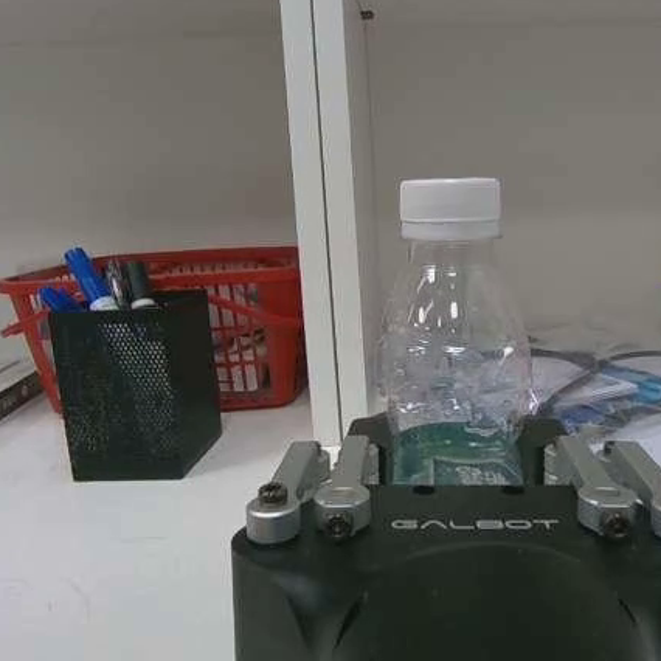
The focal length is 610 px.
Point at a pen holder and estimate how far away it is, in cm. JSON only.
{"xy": [134, 384], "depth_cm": 36.6}
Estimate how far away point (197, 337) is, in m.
0.399
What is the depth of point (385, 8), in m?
0.516
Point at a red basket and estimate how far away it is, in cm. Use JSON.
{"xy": [231, 323], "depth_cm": 45.4}
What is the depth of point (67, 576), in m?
0.281
